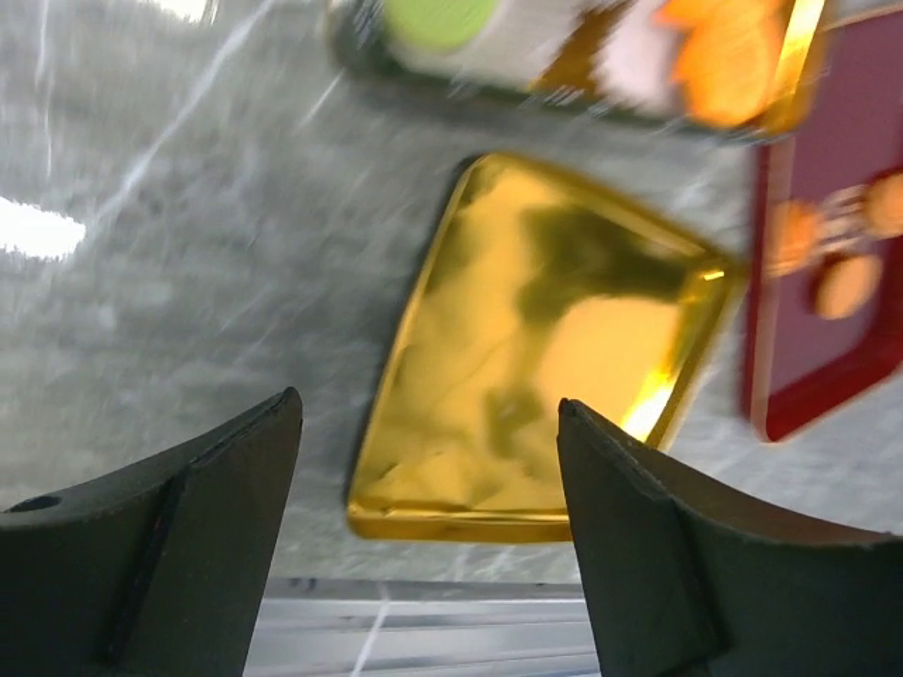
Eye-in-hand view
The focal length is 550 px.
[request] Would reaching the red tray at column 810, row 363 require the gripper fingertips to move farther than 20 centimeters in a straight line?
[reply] yes
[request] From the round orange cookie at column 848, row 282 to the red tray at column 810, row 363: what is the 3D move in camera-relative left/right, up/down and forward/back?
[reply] left by 0.3 centimeters, down by 5.1 centimeters, forward by 3.1 centimeters
